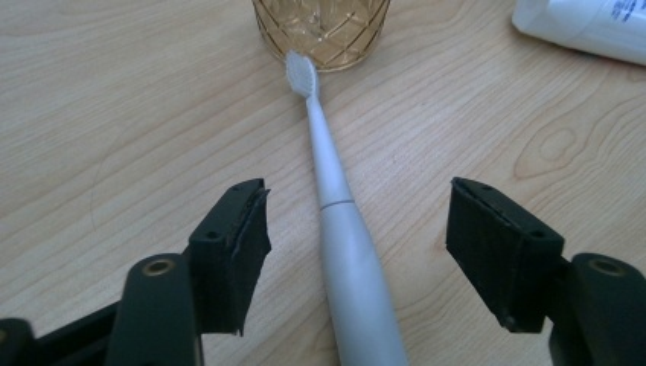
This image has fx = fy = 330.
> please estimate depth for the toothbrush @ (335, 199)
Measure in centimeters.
roughly 14.9 centimetres
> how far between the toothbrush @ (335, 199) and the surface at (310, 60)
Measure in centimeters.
roughly 7.3 centimetres
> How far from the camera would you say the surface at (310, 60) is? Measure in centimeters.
roughly 16.8 centimetres
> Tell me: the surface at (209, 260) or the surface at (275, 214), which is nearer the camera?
the surface at (209, 260)
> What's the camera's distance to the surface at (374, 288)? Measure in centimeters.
roughly 13.2 centimetres
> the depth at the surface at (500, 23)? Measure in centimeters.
roughly 19.9 centimetres
